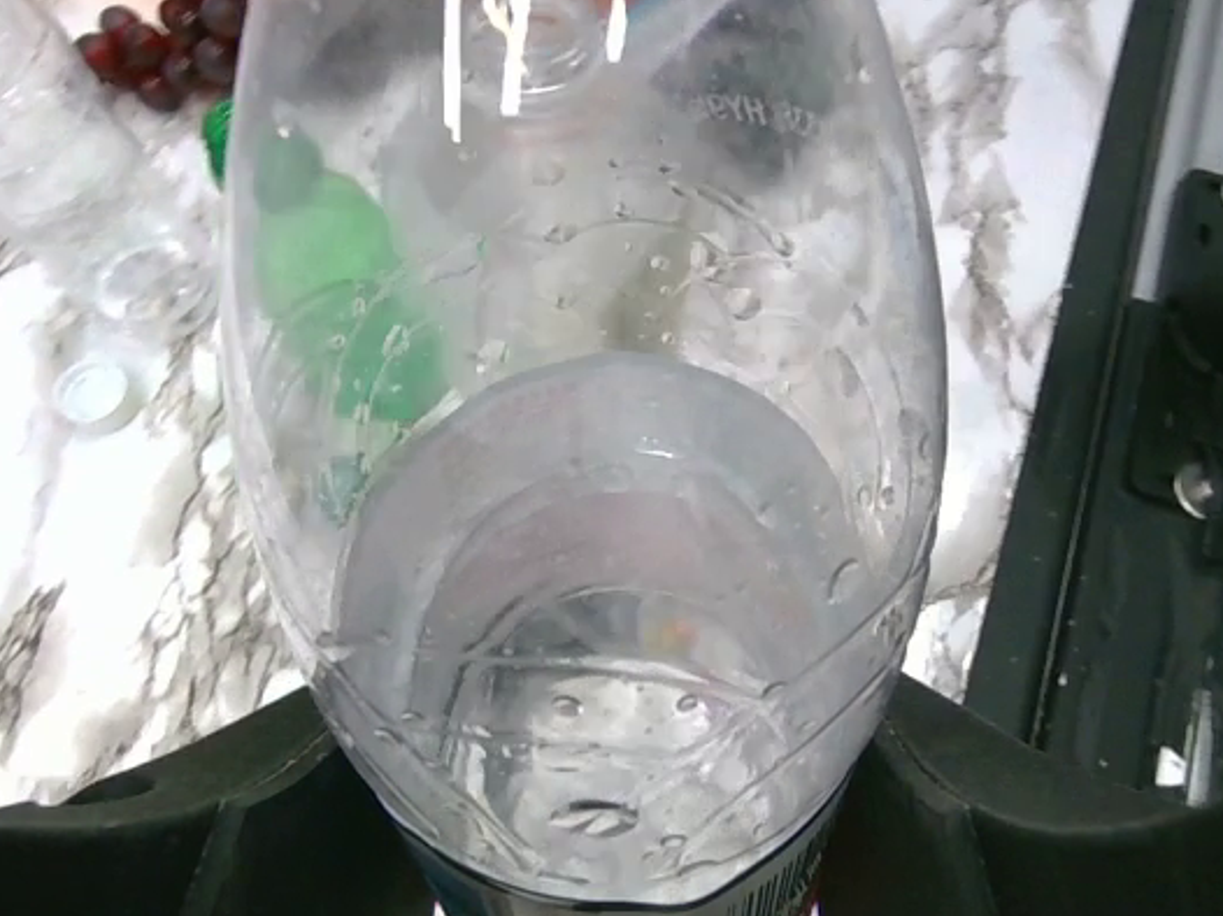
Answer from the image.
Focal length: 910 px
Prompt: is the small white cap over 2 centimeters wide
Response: Yep

